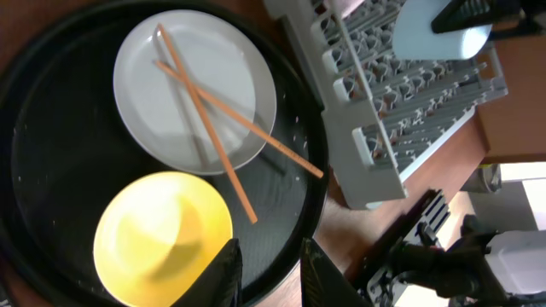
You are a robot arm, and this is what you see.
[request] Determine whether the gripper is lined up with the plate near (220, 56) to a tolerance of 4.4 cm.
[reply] No.
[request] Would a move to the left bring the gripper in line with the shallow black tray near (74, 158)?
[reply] Yes.
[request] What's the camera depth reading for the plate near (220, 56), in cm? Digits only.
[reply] 34.7
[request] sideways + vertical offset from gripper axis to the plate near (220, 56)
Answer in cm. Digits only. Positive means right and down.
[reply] -6.7, -2.9
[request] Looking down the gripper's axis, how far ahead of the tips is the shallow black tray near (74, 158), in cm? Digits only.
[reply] 15.8
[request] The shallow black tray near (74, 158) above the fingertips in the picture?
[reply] Yes.
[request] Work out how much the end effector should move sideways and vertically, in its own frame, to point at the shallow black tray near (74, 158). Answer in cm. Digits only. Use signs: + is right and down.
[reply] -18.6, 4.4
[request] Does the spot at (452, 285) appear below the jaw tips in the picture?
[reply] Yes.
